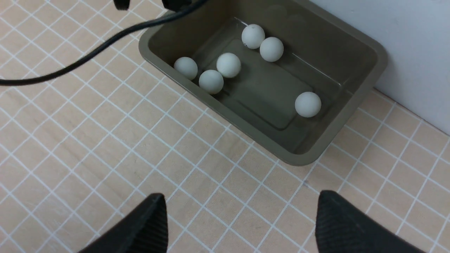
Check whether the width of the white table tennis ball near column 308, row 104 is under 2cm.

Nope.

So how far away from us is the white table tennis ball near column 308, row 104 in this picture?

49.2cm.

